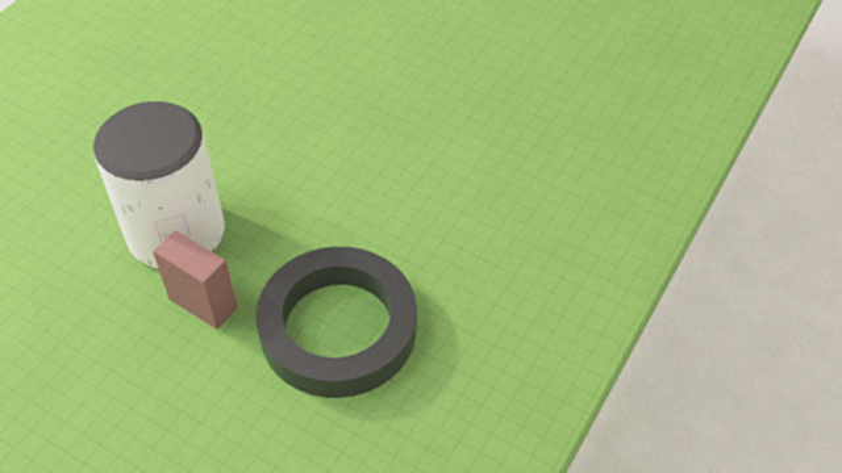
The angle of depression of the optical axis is 52°.
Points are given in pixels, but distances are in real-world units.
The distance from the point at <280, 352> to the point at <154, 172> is 147mm.
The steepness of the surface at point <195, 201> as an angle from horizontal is 90°.
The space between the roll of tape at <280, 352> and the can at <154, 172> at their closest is 61mm.
